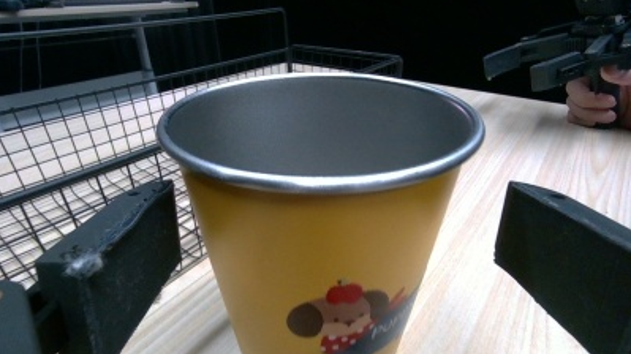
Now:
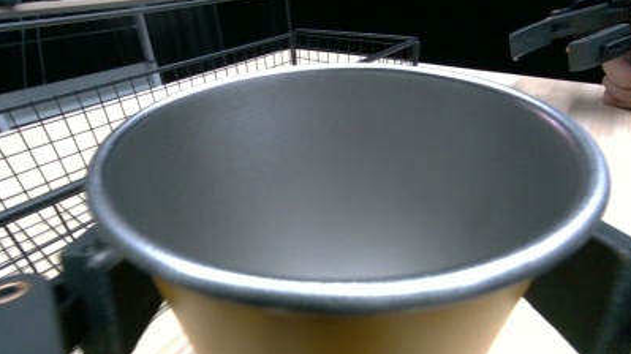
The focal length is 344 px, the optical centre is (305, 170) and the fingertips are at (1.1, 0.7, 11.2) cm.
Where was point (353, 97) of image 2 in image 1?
[336, 98]
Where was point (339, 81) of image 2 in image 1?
[325, 85]
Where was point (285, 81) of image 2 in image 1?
[284, 84]
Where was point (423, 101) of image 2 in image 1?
[387, 101]
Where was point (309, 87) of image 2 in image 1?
[302, 89]
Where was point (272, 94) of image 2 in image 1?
[275, 93]
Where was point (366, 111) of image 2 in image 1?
[346, 109]
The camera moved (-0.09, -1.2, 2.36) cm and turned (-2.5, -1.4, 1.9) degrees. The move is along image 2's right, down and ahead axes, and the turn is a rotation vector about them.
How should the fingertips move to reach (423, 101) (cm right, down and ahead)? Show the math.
In image 1: (387, 101)
Lens distortion: small
Corrected for the turn = (387, 101) rotated by (2.5, 1.4, -1.9) degrees = (394, 82)
Shift in x = 394 - 423 = -29 px
Pixels from centre = 394 - 305 = 89 px
Depth = (focal length * move right - pixels from centre * move ahead) / shift = (344 * (-0.09) - 89 * 2.36) / (-29) = (-30.96 - 210.04) / (-29) = -241 / (-29) = 8.3 cm
Right of the camera = (x - centre x) * depth / focal length = (423 - 305) * 8.3 / 344 = 2.8 cm
Down from the camera = (y - centre y) * depth / focal length = (101 - 170) * 8.3 / 344 = -1.7 cm
From the fingertips = (right, down, depth) - fingertips = (2.8, -1.7, 8.3) - (1.1, 0.7, 11.2) = (1.7, -2.4, -2.9) cm
Would the fingertips close on that exact spot? no
